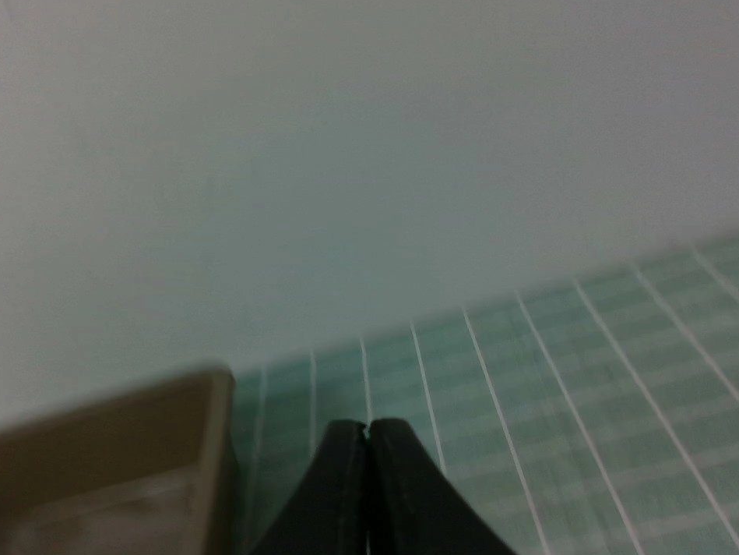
> Give me the range from the camera to the spot at (316, 402).
0.567 m
> Can you see the bin?
yes
> Could you estimate how far the spot at (171, 461) is from the camera?
0.564 m
